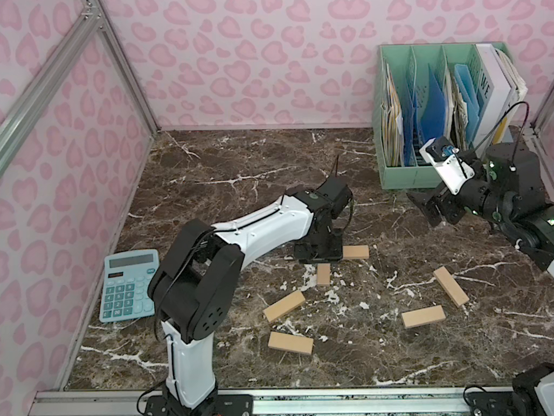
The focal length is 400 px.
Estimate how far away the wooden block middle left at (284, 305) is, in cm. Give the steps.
True span ≈ 9.2 cm
Endpoints: (265, 316), (303, 294)
Span in pixels = √((303 − 265)² + (316 − 294)²) = 44 px
Depth = focal length × true span / span in pixels = 400 × 9.2 / 44 = 83.6 cm
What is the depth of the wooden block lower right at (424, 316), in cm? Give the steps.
True span ≈ 9.5 cm
Endpoints: (402, 320), (445, 312)
Span in pixels = √((445 − 402)² + (320 − 312)²) = 44 px
Depth = focal length × true span / span in pixels = 400 × 9.5 / 44 = 86.4 cm
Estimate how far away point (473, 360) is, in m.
0.817
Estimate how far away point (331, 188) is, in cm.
76.5
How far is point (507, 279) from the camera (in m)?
0.924
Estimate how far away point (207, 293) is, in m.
0.489
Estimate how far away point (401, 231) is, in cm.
100.6
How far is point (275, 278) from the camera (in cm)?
93.0
